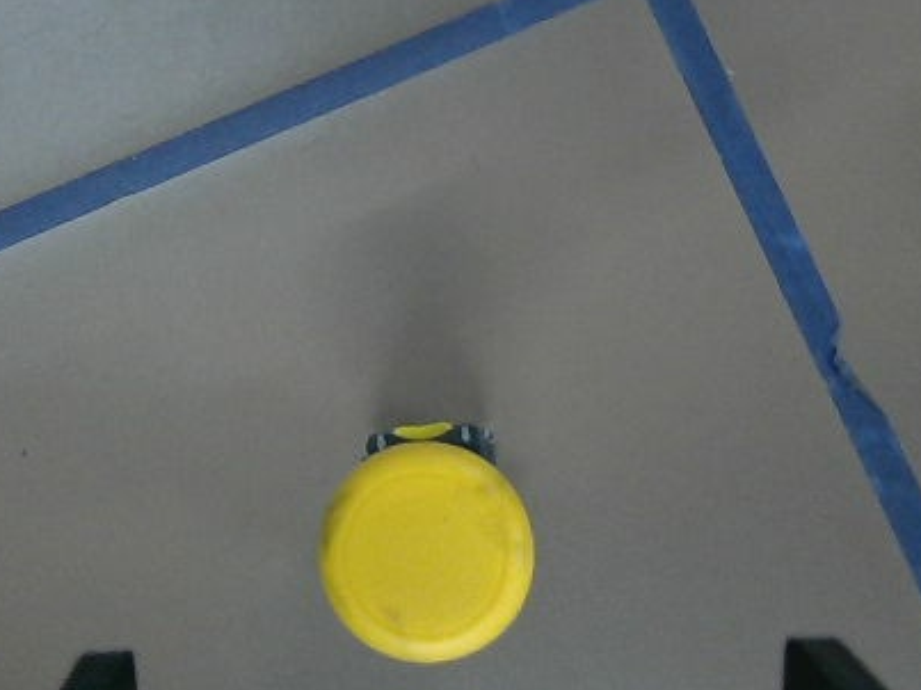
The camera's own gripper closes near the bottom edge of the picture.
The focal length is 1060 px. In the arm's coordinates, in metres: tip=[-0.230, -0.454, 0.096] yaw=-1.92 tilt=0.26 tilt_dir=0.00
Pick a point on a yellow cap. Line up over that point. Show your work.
Yellow cap: pixel (428, 533)
Spot straight below the gripper: (459, 642)
Error right in the image ≈ -0.005 m
Error up in the image ≈ 0.019 m
Image right, in the arm's axes = (cos(yaw), sin(yaw)) = (cos(-1.92), sin(-1.92)) = (-0.342, -0.940)
Image up, in the arm's axes = (-sin(yaw), cos(yaw)) = (0.940, -0.342)
Move = error right × image right + error up × image up = -0.005 × (-0.342, -0.940) + 0.019 × (0.940, -0.342) = (0.020, -0.002) m
Target = tip + move = (-0.230, -0.454) + (0.020, -0.002) = (-0.210, -0.456) m
Distance to move = √(0.020² + (-0.002)²) = 0.02010 m
Lined up already (within 0.02 m)? 0.02010 ≥ 0.02, so no
